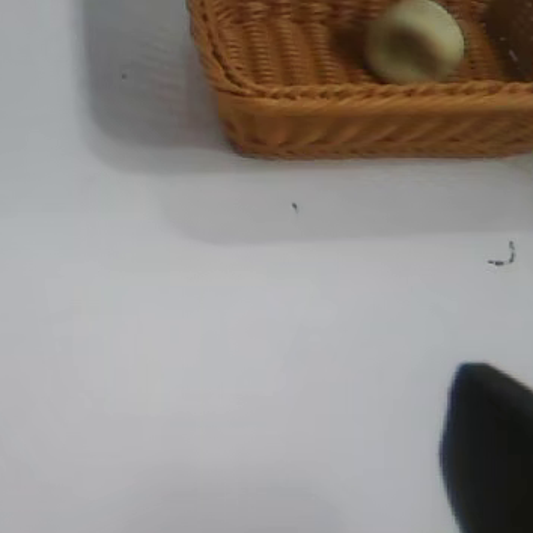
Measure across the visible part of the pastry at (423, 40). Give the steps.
Real size ≈ 5.8 cm
Edge pixels: (365, 40), (464, 40)
Size in the image = 464 - 365 = 99 px
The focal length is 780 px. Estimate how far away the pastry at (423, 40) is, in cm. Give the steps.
Depth = focal length * real size / size in the image = 780 * 5.8 / 99 = 45.7 cm
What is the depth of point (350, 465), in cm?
34.4
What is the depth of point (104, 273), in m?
0.386
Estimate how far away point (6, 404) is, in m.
0.340
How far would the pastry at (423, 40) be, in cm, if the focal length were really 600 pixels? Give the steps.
Depth = focal length * real size / size in the image = 600 * 5.8 / 99 = 35.2 cm
